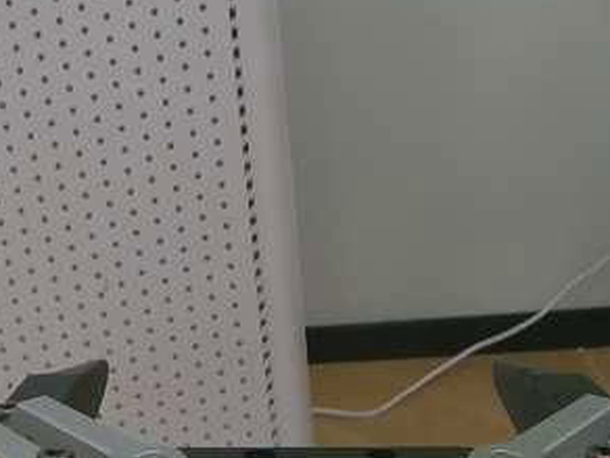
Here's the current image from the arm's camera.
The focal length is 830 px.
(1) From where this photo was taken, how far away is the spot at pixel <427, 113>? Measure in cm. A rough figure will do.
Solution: 111 centimeters from the camera.
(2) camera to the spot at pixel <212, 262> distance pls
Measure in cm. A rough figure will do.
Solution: 62 centimeters, roughly.
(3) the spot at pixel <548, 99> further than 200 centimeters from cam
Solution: no
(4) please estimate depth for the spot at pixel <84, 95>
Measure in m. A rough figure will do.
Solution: 0.58 meters from the camera.
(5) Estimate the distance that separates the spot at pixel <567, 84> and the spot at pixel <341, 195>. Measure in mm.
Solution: About 334 millimeters apart.
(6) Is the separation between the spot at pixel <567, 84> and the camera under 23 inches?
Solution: no
